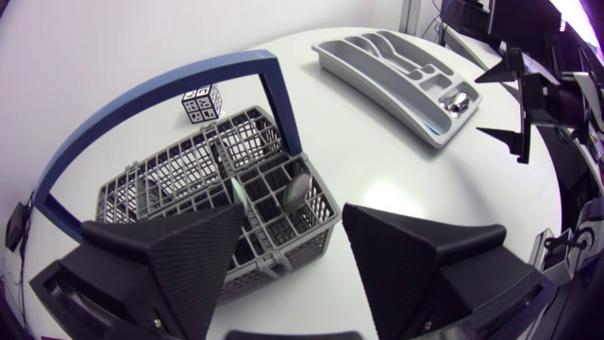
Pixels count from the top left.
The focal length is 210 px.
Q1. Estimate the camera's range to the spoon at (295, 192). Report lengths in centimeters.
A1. 13.8 centimeters.

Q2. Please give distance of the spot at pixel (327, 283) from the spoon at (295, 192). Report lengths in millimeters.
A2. 145 millimeters.

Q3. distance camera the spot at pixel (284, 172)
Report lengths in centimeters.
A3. 16.4 centimeters.

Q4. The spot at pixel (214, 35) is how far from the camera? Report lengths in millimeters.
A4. 534 millimeters.

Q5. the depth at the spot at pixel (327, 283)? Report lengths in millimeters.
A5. 208 millimeters.

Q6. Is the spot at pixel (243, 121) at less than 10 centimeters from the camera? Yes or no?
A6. No.

